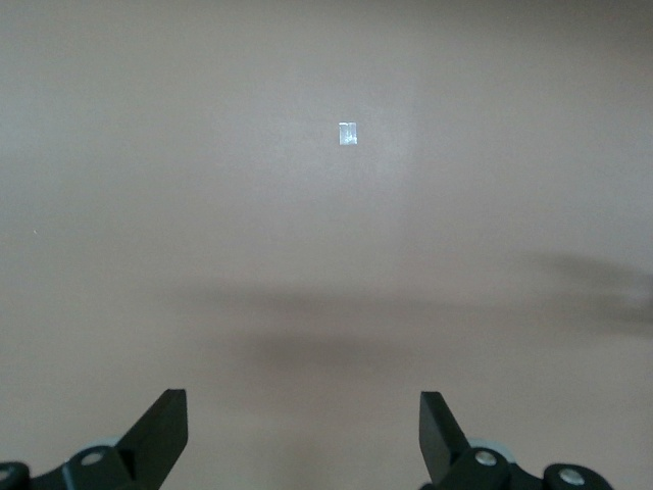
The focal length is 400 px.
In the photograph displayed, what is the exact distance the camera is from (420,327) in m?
0.593

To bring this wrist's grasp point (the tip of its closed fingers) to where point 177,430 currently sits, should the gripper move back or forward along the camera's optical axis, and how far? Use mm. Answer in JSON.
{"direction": "back", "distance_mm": 22}

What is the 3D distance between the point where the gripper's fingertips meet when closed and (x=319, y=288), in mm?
420

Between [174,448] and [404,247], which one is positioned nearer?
[174,448]

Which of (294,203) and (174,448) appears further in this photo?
(294,203)

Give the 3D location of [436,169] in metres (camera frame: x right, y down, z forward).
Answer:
(0.151, -0.112, 0.559)

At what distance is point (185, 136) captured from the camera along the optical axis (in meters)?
0.552

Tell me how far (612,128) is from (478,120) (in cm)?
19.1

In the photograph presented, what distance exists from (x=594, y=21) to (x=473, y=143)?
0.730ft

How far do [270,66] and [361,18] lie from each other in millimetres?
138

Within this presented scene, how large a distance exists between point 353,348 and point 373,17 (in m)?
0.467

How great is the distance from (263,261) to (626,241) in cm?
53.3

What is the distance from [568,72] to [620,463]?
0.605 meters

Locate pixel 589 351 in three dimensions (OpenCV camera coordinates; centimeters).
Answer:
(39.7, 15.6, 59.9)

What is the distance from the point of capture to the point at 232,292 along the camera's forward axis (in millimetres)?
585

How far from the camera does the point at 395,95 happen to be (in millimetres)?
544

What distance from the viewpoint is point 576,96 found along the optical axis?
1.787 ft

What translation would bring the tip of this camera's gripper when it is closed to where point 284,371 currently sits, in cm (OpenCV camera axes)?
(-5.9, 12.3, 43.8)

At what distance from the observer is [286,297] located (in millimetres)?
586

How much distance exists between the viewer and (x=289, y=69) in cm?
53.9

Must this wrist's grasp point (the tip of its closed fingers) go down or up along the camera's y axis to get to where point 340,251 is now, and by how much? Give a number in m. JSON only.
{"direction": "up", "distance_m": 0.059}

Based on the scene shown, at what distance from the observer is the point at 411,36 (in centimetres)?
53.3

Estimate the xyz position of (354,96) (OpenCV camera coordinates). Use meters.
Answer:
(0.034, -0.211, 0.544)

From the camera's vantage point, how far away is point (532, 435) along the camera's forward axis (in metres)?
0.618
